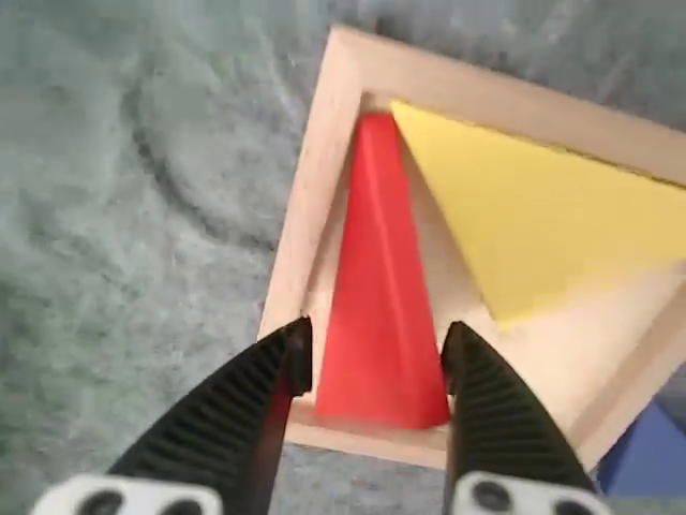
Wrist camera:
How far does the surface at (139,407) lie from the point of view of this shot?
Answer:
6.6 inches
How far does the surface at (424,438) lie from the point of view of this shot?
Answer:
6.4 inches
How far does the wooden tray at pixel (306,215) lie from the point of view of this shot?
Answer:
4.6 inches
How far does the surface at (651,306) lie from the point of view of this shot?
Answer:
5.5 inches
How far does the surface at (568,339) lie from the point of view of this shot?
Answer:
5.7 inches
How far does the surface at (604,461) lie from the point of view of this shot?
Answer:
7.1 inches
